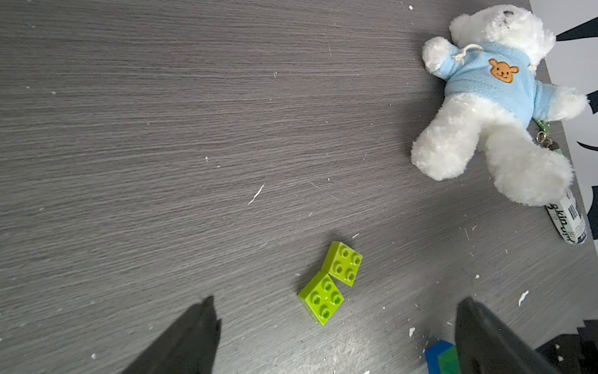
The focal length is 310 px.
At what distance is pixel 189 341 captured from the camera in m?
0.09

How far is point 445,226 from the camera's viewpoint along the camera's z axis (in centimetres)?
41.2

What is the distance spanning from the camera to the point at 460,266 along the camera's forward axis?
0.42 meters

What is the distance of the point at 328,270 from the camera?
1.030ft

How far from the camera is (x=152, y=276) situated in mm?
272

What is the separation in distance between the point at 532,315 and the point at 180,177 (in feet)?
1.78

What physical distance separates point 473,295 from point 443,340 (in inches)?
3.02

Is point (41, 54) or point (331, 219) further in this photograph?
point (331, 219)

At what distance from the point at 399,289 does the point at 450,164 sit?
0.499ft

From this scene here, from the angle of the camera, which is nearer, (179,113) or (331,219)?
(179,113)

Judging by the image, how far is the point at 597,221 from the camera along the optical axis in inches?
24.16

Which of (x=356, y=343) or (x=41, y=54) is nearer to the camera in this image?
(x=41, y=54)

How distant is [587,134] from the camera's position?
0.59 meters

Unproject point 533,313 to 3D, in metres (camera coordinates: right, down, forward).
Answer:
(0.373, 0.187, 0.470)

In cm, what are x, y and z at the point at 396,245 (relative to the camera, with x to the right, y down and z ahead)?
(12.2, 6.5, 37.4)

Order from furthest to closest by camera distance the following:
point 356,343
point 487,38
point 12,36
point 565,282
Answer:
point 565,282 > point 487,38 > point 356,343 > point 12,36

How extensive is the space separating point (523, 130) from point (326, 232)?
28.4 cm

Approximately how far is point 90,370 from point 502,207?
531 millimetres

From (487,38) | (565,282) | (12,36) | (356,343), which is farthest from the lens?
(565,282)

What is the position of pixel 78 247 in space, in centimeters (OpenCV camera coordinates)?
(-16.4, 4.0, 25.5)

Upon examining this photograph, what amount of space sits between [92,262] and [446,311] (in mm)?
387

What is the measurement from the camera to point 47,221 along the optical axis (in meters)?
0.25

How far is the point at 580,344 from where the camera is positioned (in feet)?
0.86
